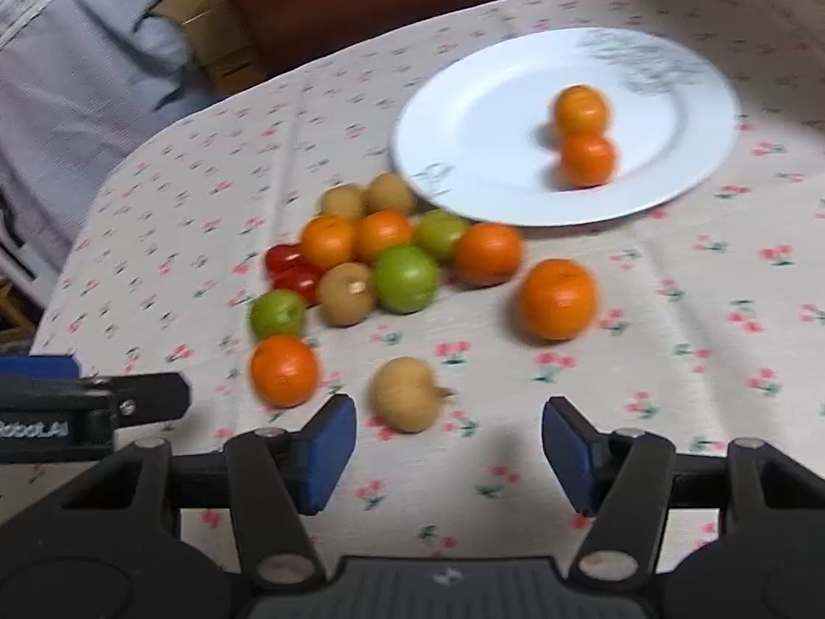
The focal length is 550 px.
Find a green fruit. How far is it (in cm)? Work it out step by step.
Pixel: (406, 273)
Endpoints: (406, 246), (406, 313)
Span in pixels = 313 − 246 = 67 px
Actual span ≈ 3.0 cm
Depth = focal length × actual span ÷ span in pixels = 550 × 3.0 ÷ 67 = 24.6 cm
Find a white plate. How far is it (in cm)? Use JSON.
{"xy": [472, 143], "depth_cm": 32.0}
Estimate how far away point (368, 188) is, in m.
0.30
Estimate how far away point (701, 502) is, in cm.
8.6
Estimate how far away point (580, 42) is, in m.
0.36
